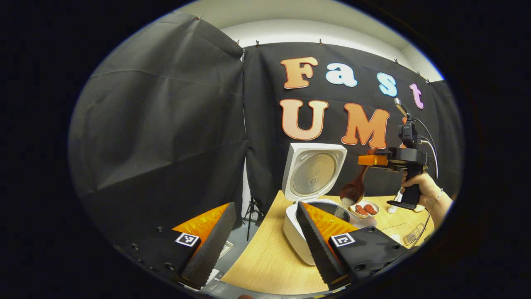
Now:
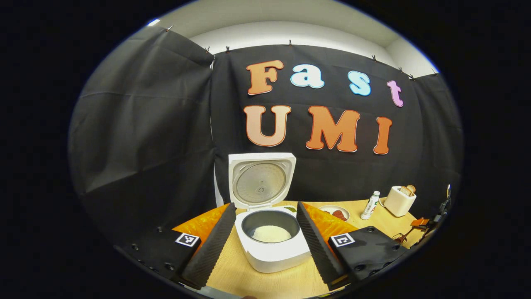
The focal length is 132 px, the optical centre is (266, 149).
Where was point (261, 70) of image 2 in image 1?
[296, 66]
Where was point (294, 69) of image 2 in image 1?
[328, 66]
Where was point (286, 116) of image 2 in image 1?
[324, 112]
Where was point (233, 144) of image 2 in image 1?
[265, 137]
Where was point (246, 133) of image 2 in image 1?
[281, 127]
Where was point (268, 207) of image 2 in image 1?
[314, 199]
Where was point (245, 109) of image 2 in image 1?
[282, 102]
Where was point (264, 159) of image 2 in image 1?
[323, 149]
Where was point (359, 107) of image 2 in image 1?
[388, 107]
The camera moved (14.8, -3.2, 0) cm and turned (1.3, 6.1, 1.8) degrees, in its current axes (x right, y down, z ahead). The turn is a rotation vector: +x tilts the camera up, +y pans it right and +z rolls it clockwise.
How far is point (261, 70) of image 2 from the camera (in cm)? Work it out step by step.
In image 1: (296, 66)
Lens distortion: too large to triangulate
Depth ≈ 77.7 cm
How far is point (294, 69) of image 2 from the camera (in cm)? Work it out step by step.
In image 1: (328, 66)
Lens distortion: too large to triangulate
Depth ≈ 72.1 cm
